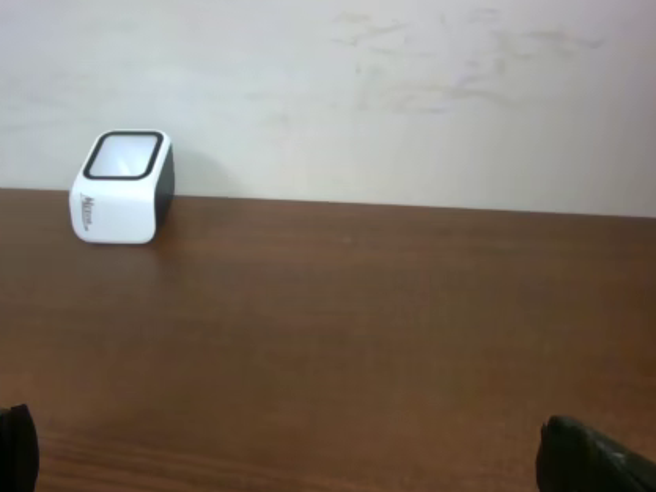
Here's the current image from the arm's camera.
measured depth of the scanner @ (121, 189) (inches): 20
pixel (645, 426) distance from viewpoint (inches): 13
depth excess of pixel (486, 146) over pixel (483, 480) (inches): 12
